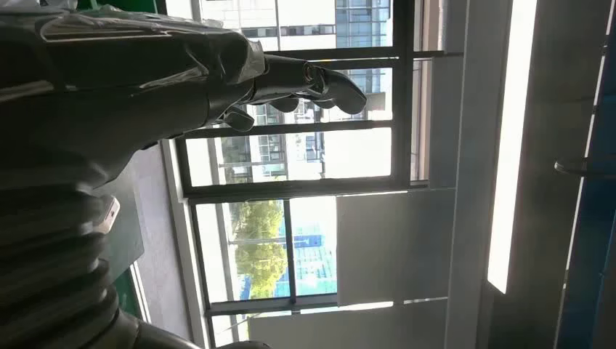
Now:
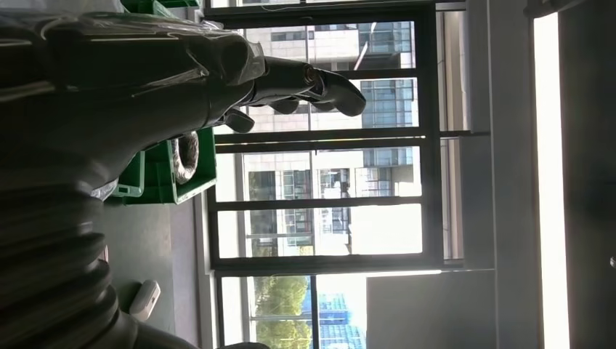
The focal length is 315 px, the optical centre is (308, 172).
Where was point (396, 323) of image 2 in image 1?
[364, 240]
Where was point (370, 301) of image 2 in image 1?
[341, 221]
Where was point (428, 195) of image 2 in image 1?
[399, 119]
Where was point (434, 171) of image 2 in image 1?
[406, 94]
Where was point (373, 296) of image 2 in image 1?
[343, 216]
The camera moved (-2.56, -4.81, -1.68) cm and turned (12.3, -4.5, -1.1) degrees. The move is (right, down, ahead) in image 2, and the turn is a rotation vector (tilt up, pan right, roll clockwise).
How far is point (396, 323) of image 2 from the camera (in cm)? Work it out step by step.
In image 1: (364, 240)
Lens distortion: small
Corrected for the turn = (364, 240) rotated by (-12.3, 4.5, 1.1) degrees = (393, 319)
Parallax in y = 319 − 323 = -4 px, too small to triangulate
Depth by eye ≈ 217.3 cm
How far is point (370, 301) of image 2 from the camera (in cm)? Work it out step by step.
In image 1: (341, 221)
Lens distortion: small
Corrected for the turn = (341, 221) rotated by (-12.3, 4.5, 1.1) degrees = (367, 296)
Parallax in y = 296 − 301 = -5 px, too small to triangulate
Depth by eye ≈ 220.7 cm
